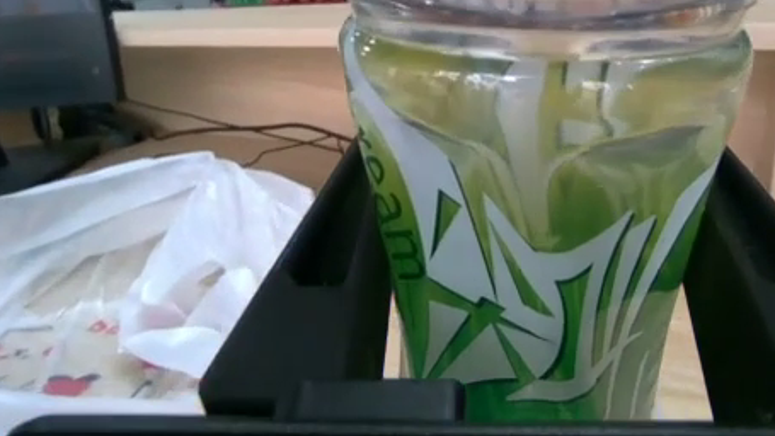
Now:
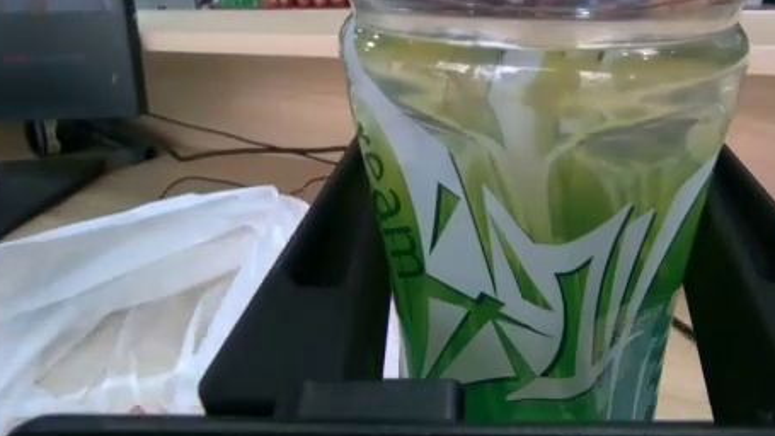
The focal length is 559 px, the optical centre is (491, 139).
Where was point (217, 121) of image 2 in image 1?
[194, 107]
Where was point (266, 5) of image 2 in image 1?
[269, 2]
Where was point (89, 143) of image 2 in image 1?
[87, 130]
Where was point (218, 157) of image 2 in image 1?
[196, 138]
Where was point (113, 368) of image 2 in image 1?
[86, 295]
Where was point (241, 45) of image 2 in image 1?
[198, 38]
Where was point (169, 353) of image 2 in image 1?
[129, 283]
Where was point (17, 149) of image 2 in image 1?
[25, 134]
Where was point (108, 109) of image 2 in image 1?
[93, 97]
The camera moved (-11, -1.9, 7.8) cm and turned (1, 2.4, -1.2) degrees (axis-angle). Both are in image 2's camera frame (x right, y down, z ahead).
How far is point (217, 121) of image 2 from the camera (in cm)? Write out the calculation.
Same point in image 1: (194, 107)
Lens distortion: small
Corrected for the turn = (194, 107) rotated by (-1, -2.4, 1.2) degrees = (164, 110)
Shift in x = 164 − 217 = -53 px
Pixels from centre = 164 − 491 = -327 px
Depth = (focal length × move right − pixels from centre × move ahead) / shift = (559 × (-11) − (-327) × 7.8) / (-53) = (-6149 − (-2550.6)) / (-53) = -3598.4 / (-53) = 67.9 cm
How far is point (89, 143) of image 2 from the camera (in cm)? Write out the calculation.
Same point in image 1: (87, 130)
Lens distortion: small
Corrected for the turn = (87, 130) rotated by (-1, -2.4, 1.2) degrees = (51, 131)
Shift in x = 51 − 89 = -38 px
Pixels from centre = 51 − 491 = -440 px
Depth = (focal length × move right − pixels from centre × move ahead) / shift = (559 × (-11) − (-440) × 7.8) / (-38) = (-6149 − (-3432)) / (-38) = -2717 / (-38) = 71.5 cm
